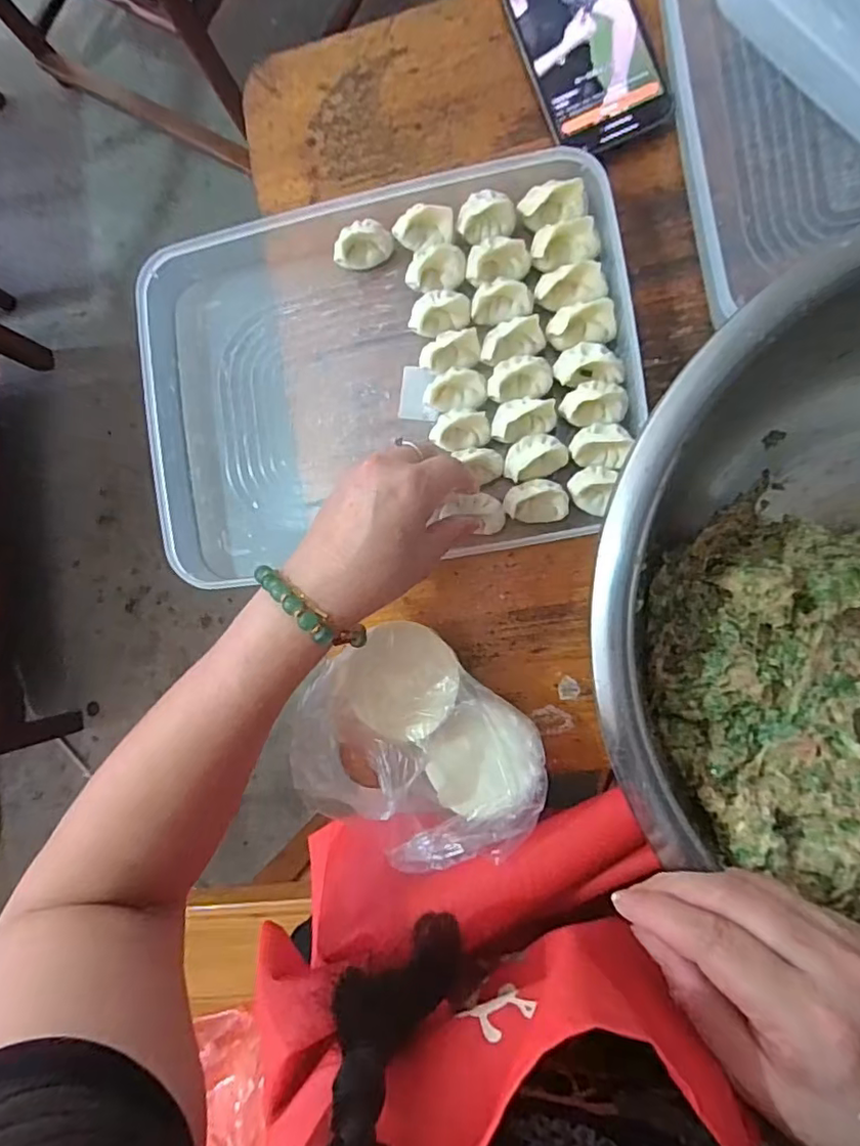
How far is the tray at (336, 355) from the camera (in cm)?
41.3
